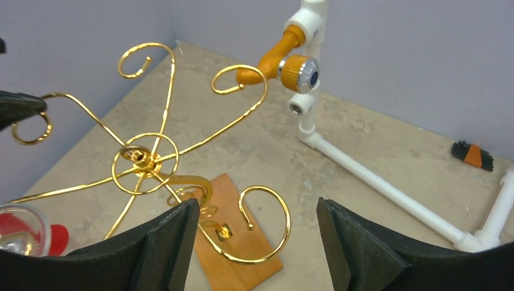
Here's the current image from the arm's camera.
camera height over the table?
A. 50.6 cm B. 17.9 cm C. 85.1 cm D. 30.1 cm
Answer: A
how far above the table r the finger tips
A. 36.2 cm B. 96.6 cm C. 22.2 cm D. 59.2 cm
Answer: A
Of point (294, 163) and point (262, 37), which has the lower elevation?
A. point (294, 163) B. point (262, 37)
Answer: A
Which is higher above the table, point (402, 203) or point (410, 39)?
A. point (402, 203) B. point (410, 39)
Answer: B
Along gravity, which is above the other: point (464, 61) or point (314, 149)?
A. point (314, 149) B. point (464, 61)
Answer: B
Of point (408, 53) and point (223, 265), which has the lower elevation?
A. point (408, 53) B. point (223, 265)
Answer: B
